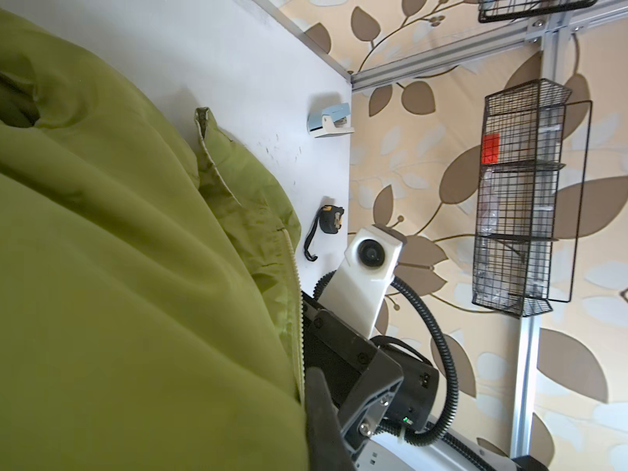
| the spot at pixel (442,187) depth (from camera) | 67.3 cm |
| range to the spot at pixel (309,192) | 58.0 cm |
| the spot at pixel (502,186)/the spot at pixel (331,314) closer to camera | The spot at pixel (331,314) |
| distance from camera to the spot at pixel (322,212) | 61.1 cm |
